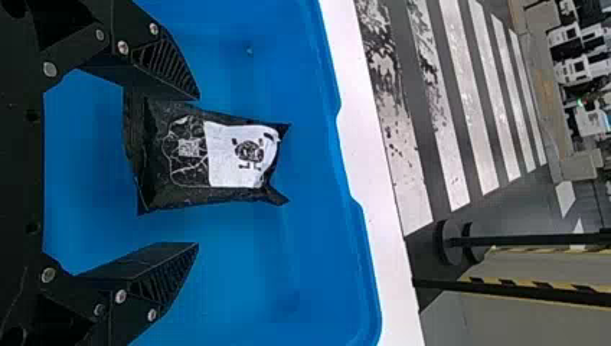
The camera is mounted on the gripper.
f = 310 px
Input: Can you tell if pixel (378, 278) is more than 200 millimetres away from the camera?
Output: Yes
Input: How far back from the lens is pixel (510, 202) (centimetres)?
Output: 340.1 centimetres
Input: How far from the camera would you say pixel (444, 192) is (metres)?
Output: 2.307 metres
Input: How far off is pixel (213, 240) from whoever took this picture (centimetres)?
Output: 25.8 centimetres
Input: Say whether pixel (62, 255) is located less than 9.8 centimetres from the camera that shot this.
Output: No
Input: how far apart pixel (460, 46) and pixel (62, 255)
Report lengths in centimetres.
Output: 361.3 centimetres
